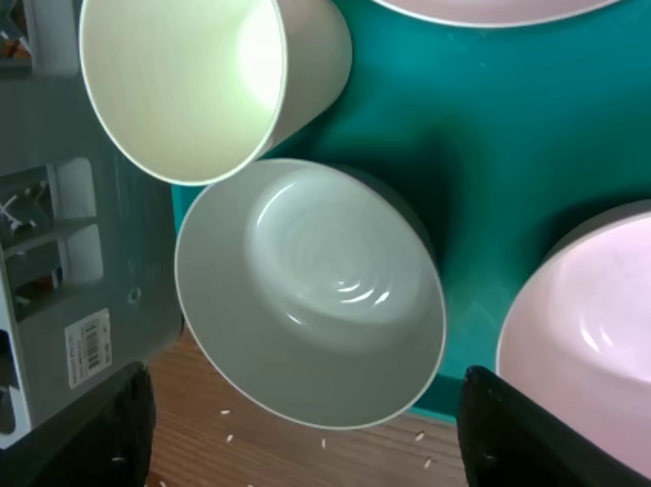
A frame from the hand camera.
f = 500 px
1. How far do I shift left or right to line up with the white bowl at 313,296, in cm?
right: 0.4 cm
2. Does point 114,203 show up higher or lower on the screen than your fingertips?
higher
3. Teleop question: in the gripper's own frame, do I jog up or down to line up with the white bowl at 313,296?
down
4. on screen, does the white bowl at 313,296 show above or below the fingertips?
above
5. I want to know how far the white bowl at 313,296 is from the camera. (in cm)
25.1 cm
